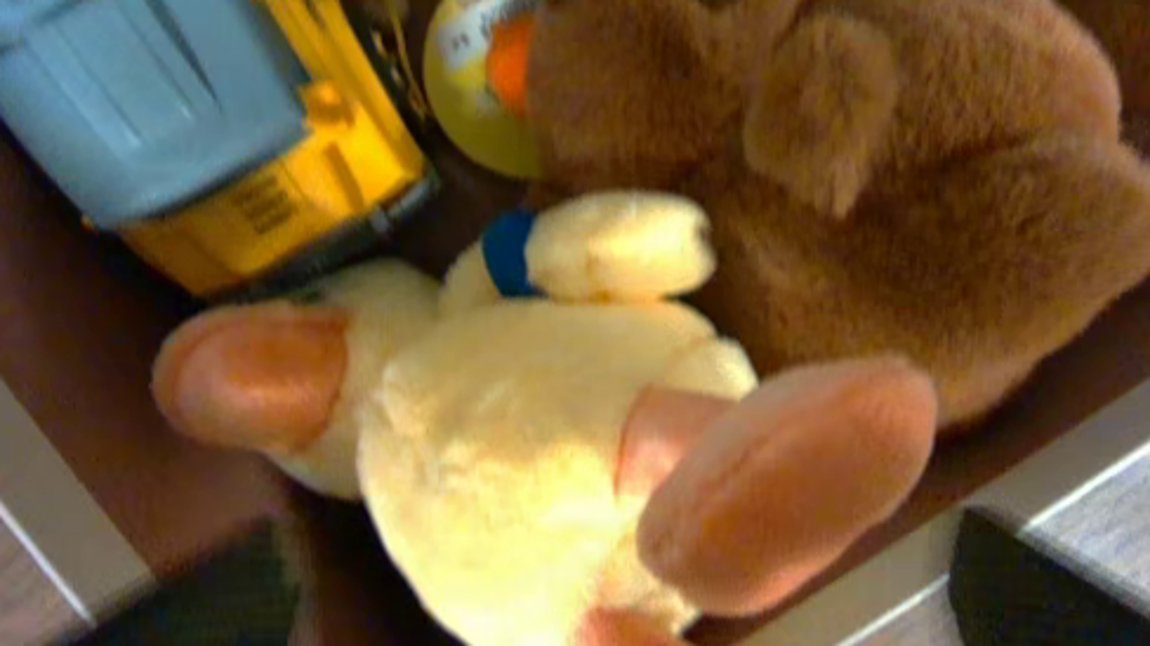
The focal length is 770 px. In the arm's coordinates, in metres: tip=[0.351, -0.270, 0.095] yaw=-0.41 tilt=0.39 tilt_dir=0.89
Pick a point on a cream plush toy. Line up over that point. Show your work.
Cream plush toy: at (609, 498)
Going straight down, the gripper lands at: (613, 505)
Gap right in the image ~ 0.000 m
Gap up in the image ~ 0.001 m
Image right, in the arm's axes = (cos(yaw), sin(yaw)) = (cos(-0.41), sin(-0.41)) = (0.917, -0.399)
Image up, in the arm's axes = (-sin(yaw), cos(yaw)) = (0.399, 0.917)
Move = gap right * image right + gap up * image up = 0.000 * (0.917, -0.399) + 0.001 * (0.399, 0.917) = (0.000, 0.001) m
Goal = tip + move = (0.351, -0.270) + (0.000, 0.001) = (0.351, -0.269) m
Length of the move = sqrt(0.000**2 + 0.001**2) = 0.001 m
Lined up already (within 0.02 m)? 0.001 < 0.02, so yes
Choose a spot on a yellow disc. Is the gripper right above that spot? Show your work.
Yellow disc: at (488, 133)
Going straight down, the gripper lands at: (613, 505)
Gap right in the image ~ -0.022 m
Gap up in the image ~ 0.060 m
Image right, in the arm's axes = (cos(yaw), sin(yaw)) = (cos(-0.41), sin(-0.41)) = (0.917, -0.399)
Image up, in the arm's axes = (-sin(yaw), cos(yaw)) = (0.399, 0.917)
Move = gap right * image right + gap up * image up = -0.022 * (0.917, -0.399) + 0.060 * (0.399, 0.917) = (0.004, 0.064) m
Goal = tip + move = (0.351, -0.270) + (0.004, 0.064) = (0.355, -0.206) m
Length of the move = sqrt(0.004**2 + 0.064**2) = 0.064 m
Lined up (within 0.02 m)? 0.064 >= 0.02, so no
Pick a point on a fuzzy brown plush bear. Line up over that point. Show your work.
Fuzzy brown plush bear: at (870, 102)
Going straight down, the gripper lands at: (613, 505)
Gap right in the image ~ 0.036 m
Gap up in the image ~ 0.058 m
Image right, in the arm's axes = (cos(yaw), sin(yaw)) = (cos(-0.41), sin(-0.41)) = (0.917, -0.399)
Image up, in the arm's axes = (-sin(yaw), cos(yaw)) = (0.399, 0.917)
Move = gap right * image right + gap up * image up = 0.036 * (0.917, -0.399) + 0.058 * (0.399, 0.917) = (0.056, 0.039) m
Goal = tip + move = (0.351, -0.270) + (0.056, 0.039) = (0.407, -0.231) m
Length of the move = sqrt(0.056**2 + 0.039**2) = 0.068 m
Lined up already (within 0.02 m)? 0.068 >= 0.02, so no
